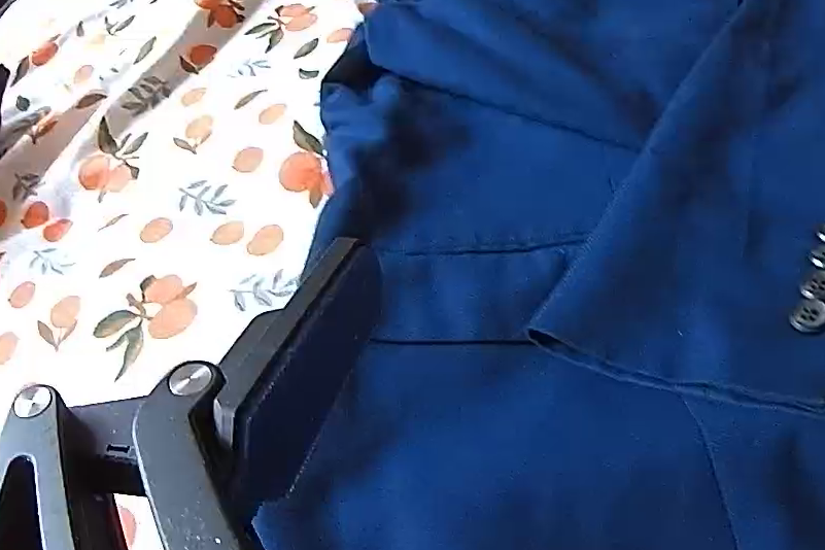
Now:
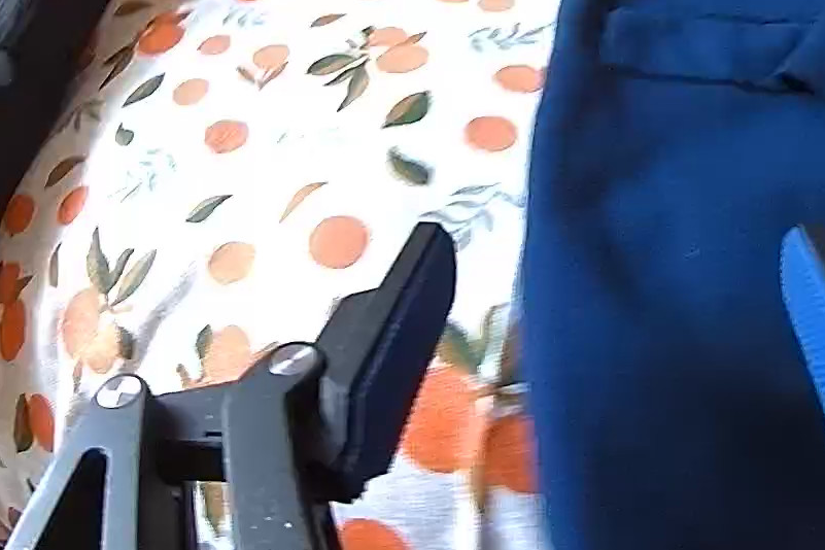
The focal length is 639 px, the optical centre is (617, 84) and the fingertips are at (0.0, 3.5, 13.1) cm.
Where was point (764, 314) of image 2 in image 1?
out of view
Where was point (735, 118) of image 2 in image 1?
[480, 389]
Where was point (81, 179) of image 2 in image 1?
out of view
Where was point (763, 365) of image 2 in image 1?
out of view
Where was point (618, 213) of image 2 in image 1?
[342, 521]
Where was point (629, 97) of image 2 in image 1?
[366, 372]
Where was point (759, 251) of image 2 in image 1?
out of view
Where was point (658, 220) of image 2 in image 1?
[382, 529]
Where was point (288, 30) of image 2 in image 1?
[81, 279]
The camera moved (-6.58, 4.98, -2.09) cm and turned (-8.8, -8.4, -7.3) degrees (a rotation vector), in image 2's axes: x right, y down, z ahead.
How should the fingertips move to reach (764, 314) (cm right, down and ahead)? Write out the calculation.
In image 1: out of view, so can't triangulate
Estimated depth: about 14.9 cm
Right of the camera: about 3.7 cm
Down from the camera: about 5.7 cm
From the fingertips = (right, down, depth) - fingertips = (3.7, 5.7, 14.9) - (0.0, 3.5, 13.1) = (3.7, 2.2, 1.8) cm
Would closing now pinch that exact spot? no
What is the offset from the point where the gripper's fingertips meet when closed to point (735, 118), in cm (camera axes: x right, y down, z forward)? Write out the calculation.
In image 1: (480, 389)
Lens distortion: too large to triangulate
Estimated depth: about 21.4 cm
Right of the camera = (x - centre x) * depth / focal length = (735 - 617) * 21.4 / 639 = 4.0 cm
Down from the camera = (y - centre y) * depth / focal length = (118 - 84) * 21.4 / 639 = 1.1 cm
From the fingertips = (right, down, depth) - fingertips = (4.0, 1.1, 21.4) - (0.0, 3.5, 13.1) = (4.0, -2.4, 8.3) cm
Would closing now pinch that exact spot? no
